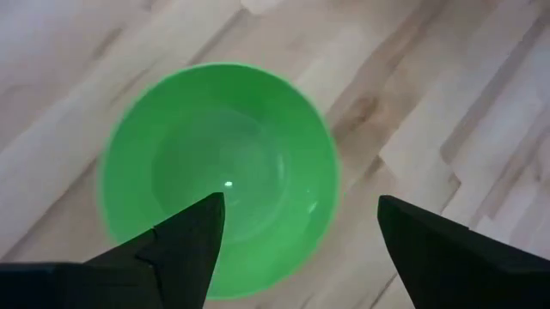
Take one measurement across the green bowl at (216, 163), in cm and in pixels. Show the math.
Real span ~ 11.6 cm
Edge pixels: (125, 115), (321, 237)
Apparent span = sqrt((321 - 125)**2 + (237 - 115)**2) = 231 px
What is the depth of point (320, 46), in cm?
19.7
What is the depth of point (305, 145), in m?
0.166
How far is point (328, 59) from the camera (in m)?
0.200
